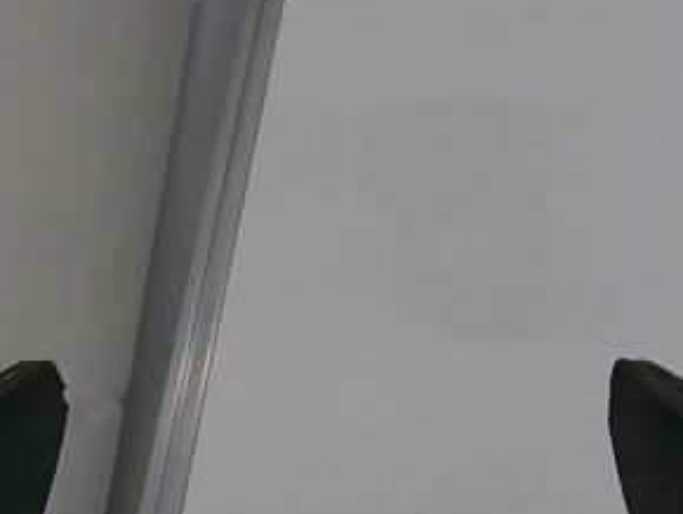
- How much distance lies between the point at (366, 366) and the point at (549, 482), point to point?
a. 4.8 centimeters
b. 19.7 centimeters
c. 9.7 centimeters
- c. 9.7 centimeters
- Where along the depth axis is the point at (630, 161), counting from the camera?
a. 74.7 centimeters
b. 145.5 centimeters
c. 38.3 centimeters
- c. 38.3 centimeters
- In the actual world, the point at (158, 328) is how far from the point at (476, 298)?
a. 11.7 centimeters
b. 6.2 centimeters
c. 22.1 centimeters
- c. 22.1 centimeters
